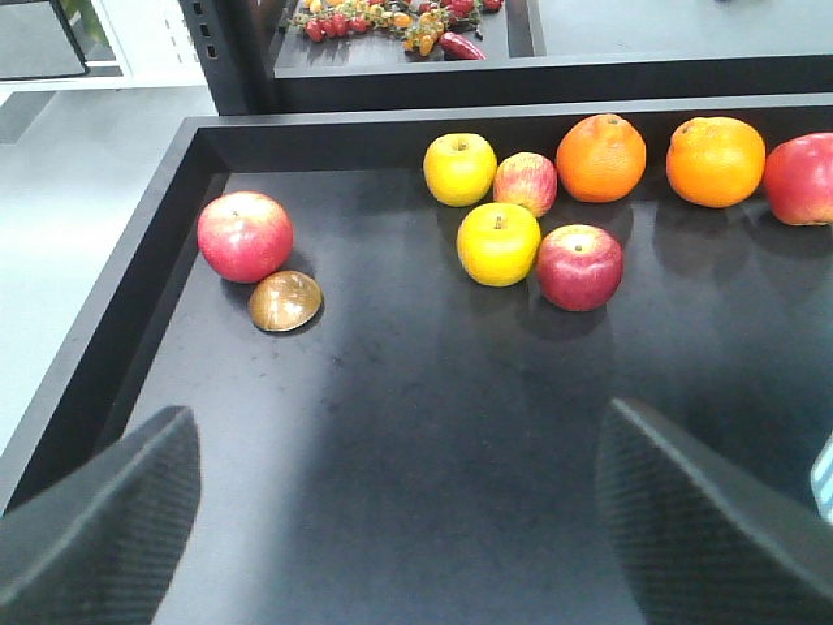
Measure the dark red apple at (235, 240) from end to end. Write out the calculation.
Actual size ≈ 9.0 cm
Edges: (206, 259), (284, 210)
Apparent size = sqrt((284 - 206)^2 + (259 - 210)^2) = 92 px
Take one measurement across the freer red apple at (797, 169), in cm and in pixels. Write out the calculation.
Actual size ≈ 8.3 cm
Edges: (797, 138), (797, 224)
Apparent size = 224 - 138 = 86 px
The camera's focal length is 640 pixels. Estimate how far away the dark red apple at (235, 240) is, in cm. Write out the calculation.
Distance from the camera = focal length * actual size / apparent size = 640 * 9.0 / 92 = 62.6 cm
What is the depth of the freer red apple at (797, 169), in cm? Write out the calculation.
Distance from the camera = focal length * actual size / apparent size = 640 * 8.3 / 86 = 61.8 cm
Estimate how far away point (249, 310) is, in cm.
64.4
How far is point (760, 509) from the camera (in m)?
0.081
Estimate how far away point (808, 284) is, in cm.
61.4
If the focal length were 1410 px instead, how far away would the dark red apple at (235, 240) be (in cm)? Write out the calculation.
Distance from the camera = focal length * actual size / apparent size = 1410 * 9.0 / 92 = 137.9 cm
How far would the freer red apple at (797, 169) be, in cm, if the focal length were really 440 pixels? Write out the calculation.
Distance from the camera = focal length * actual size / apparent size = 440 * 8.3 / 86 = 42.5 cm
